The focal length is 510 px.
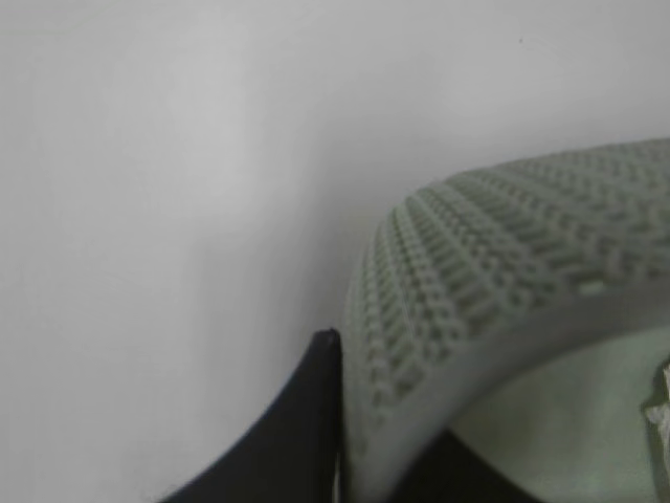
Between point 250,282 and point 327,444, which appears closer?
point 327,444

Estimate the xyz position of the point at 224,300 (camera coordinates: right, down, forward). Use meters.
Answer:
(-0.052, 0.029, 0.237)

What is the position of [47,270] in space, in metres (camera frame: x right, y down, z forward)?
(-0.130, 0.015, 0.233)

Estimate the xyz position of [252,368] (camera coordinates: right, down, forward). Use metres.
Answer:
(-0.040, 0.062, 0.243)

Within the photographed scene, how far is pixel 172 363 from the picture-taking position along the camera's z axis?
0.242 meters

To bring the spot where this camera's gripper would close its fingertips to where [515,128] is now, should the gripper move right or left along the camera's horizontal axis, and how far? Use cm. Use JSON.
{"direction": "right", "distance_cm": 7.4}

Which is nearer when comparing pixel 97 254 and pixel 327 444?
pixel 327 444

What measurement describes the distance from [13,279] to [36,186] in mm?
45

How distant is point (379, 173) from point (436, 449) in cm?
16.4

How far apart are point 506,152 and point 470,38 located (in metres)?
0.050

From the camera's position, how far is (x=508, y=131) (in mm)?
223

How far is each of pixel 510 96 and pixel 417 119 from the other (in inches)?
1.59

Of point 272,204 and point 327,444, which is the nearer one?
point 327,444

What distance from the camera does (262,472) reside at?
0.218 ft

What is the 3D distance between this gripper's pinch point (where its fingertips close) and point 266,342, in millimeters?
127

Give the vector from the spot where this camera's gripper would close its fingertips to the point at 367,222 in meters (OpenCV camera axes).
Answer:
(0.011, -0.039, 0.110)

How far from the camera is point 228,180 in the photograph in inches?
8.90

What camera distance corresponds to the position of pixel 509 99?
22.1cm

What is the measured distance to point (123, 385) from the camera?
24.4cm

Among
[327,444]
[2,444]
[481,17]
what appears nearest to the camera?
[327,444]

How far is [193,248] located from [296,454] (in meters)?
0.173

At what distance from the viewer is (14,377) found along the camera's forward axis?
242 mm

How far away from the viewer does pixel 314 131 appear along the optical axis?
0.222 meters

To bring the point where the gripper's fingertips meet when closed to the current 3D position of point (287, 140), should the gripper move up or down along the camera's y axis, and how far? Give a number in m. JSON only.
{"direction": "up", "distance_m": 0.074}

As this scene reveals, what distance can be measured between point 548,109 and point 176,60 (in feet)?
0.521

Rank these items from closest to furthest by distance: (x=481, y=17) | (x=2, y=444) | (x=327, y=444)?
(x=327, y=444)
(x=481, y=17)
(x=2, y=444)

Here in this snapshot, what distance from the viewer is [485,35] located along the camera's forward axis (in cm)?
21.5
